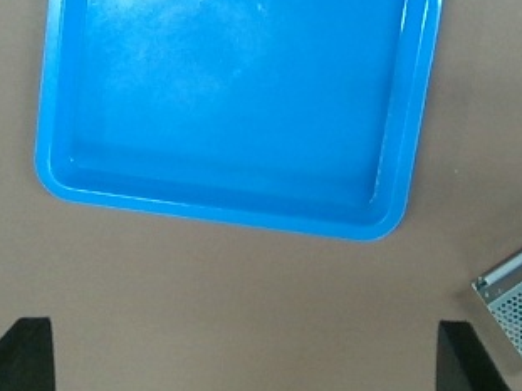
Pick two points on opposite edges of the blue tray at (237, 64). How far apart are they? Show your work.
Actual span ~ 33.2 cm
Edge pixels: (45, 44), (424, 98)
Span in the image = sqrt((424 - 45)**2 + (98 - 44)**2) = 383 px
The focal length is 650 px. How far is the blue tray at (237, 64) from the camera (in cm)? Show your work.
Distance from the camera = focal length * actual span / span in the image = 650 * 33.2 / 383 = 56.3 cm
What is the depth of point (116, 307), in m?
0.63
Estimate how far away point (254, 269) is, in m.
0.63
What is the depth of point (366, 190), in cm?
61.6
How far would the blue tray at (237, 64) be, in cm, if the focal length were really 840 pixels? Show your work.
Distance from the camera = focal length * actual span / span in the image = 840 * 33.2 / 383 = 72.8 cm
